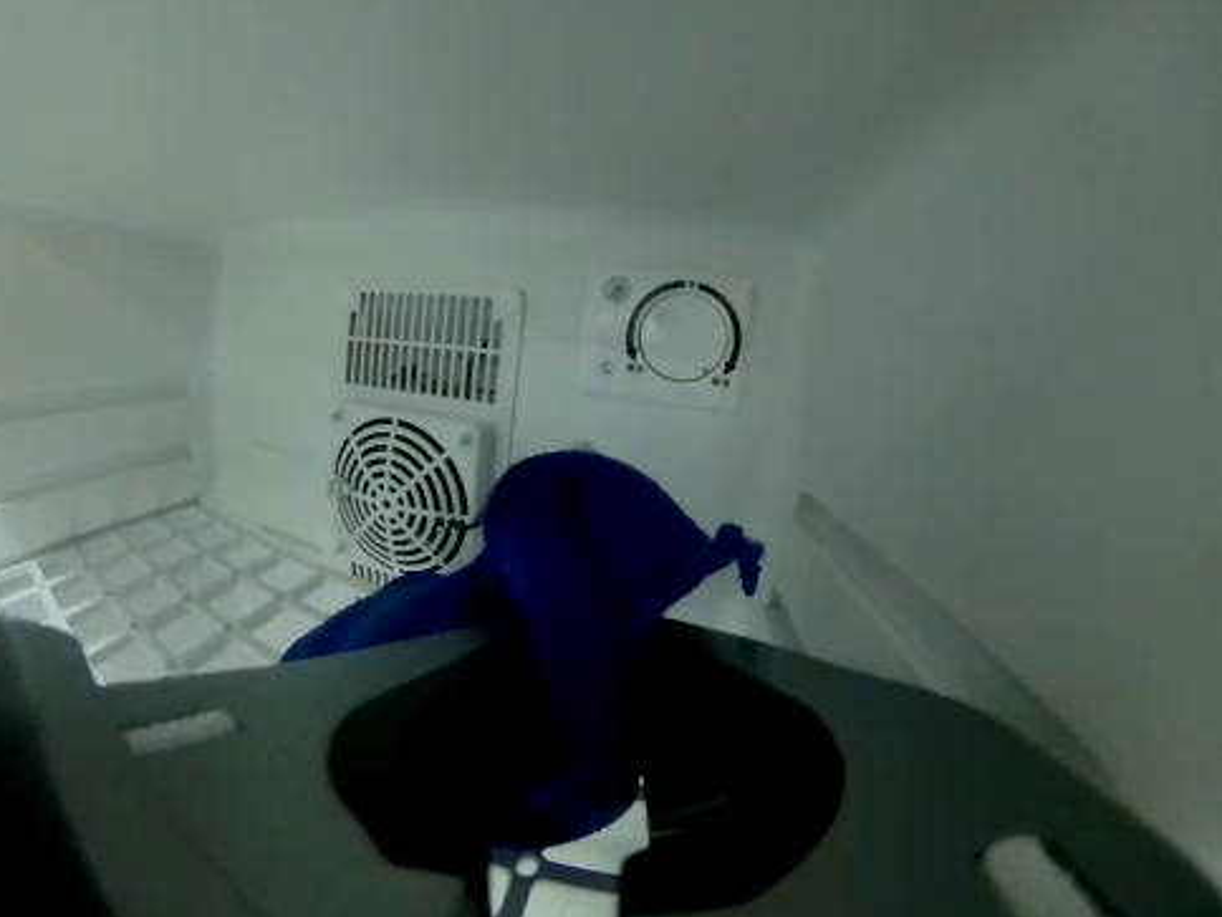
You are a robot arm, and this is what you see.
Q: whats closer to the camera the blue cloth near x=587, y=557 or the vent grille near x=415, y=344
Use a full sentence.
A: For the blue cloth near x=587, y=557 versus the vent grille near x=415, y=344, closer to the camera is the blue cloth.
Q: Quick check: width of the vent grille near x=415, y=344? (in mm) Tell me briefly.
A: For the vent grille near x=415, y=344, the width is 47 millimeters.
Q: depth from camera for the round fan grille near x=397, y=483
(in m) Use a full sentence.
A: The camera sees the round fan grille near x=397, y=483 at a depth of 0.167 meters.
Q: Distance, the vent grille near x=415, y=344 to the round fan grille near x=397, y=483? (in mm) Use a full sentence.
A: The distance separating the vent grille near x=415, y=344 and the round fan grille near x=397, y=483 is roughly 66 millimeters.
